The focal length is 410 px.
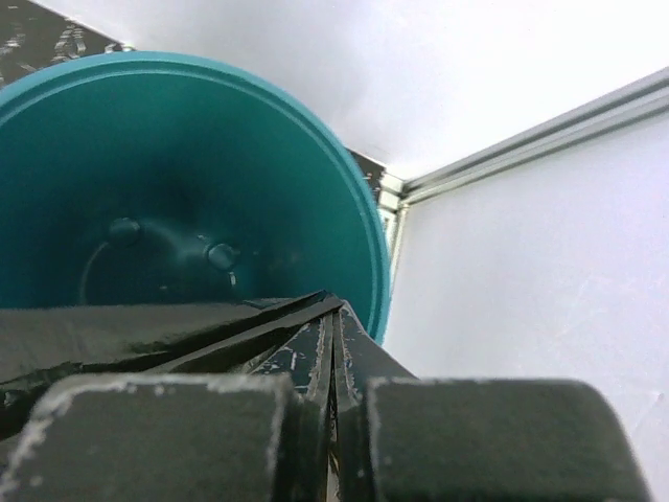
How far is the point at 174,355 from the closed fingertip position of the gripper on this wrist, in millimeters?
69

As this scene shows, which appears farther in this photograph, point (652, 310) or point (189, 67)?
point (652, 310)

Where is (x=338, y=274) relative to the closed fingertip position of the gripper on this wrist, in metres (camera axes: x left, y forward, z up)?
(-0.001, 0.163, 0.005)

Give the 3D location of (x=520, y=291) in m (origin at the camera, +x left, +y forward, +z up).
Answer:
(-0.197, 0.443, -0.039)

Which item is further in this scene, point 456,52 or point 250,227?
point 456,52

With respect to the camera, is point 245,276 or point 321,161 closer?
point 321,161

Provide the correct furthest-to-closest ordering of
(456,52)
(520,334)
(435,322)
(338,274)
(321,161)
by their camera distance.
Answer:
1. (435,322)
2. (520,334)
3. (456,52)
4. (338,274)
5. (321,161)

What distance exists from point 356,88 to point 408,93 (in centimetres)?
5.8

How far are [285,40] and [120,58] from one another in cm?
23.7

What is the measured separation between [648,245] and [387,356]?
35.6 cm

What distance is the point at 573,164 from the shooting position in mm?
426

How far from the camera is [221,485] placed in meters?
0.029

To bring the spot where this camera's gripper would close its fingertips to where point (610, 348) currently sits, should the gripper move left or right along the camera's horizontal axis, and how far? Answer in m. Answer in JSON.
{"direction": "right", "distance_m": 0.234}

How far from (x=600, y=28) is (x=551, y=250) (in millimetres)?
202

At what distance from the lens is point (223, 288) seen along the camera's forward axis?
373 mm

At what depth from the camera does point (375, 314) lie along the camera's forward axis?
27.4cm

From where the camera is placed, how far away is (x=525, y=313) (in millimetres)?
428

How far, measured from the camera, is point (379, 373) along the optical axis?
81 millimetres

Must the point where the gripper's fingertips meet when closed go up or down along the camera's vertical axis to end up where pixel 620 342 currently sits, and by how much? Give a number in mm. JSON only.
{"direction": "down", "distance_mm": 54}

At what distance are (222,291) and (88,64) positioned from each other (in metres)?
0.211

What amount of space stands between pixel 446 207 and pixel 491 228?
9.9cm

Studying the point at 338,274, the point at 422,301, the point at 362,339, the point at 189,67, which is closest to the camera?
the point at 362,339

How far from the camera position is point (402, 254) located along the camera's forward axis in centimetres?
63.9

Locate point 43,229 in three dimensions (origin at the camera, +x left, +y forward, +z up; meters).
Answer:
(0.193, 0.265, 0.017)

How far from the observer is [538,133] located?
452 millimetres

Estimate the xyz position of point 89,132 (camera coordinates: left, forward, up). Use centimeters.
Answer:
(15.0, 24.4, 7.4)

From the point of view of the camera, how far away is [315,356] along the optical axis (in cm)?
9.1
